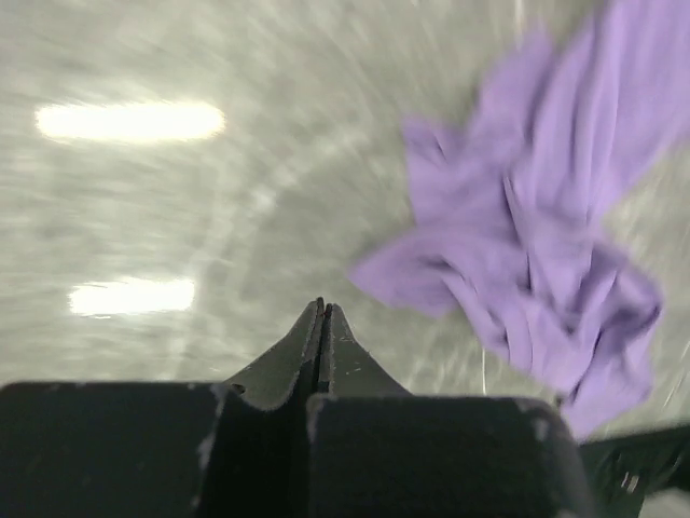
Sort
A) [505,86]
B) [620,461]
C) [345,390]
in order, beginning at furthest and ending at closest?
[620,461]
[505,86]
[345,390]

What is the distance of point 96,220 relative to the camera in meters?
0.291

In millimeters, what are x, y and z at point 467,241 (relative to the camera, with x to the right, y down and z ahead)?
(97, -16, 331)

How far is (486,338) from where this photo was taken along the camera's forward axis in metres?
0.351

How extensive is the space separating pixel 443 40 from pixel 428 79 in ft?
0.101

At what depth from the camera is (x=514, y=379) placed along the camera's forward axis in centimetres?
40.5

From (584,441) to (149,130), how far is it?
0.508m

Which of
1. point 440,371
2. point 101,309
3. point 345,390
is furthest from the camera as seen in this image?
point 440,371

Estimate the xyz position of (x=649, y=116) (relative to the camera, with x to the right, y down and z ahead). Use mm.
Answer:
(234, -112, 320)

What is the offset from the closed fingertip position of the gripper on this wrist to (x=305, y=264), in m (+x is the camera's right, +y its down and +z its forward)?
(-0.024, -0.015, 0.184)

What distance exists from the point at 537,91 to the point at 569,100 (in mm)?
35

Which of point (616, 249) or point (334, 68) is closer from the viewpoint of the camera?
point (334, 68)

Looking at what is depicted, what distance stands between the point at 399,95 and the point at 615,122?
165 millimetres

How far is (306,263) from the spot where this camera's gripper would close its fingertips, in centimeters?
18.6

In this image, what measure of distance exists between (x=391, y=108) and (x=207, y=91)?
0.135 metres

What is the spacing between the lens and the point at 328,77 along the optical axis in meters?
0.307

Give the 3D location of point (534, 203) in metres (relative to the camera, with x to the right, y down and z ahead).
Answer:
(0.150, -0.046, 0.330)

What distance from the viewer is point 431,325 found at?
1.218 ft

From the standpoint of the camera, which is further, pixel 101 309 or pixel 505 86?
pixel 505 86

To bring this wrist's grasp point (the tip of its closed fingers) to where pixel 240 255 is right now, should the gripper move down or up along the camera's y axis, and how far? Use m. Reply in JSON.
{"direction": "up", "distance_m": 0.023}

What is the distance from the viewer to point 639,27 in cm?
30.5

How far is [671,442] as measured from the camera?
0.468 meters

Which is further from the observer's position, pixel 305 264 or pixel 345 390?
pixel 305 264

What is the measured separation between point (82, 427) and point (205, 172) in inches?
11.48

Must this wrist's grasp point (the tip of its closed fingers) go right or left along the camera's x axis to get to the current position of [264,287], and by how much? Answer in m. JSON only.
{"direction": "left", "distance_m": 0.055}

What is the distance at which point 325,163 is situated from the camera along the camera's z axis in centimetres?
32.0

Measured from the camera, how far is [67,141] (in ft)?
0.910
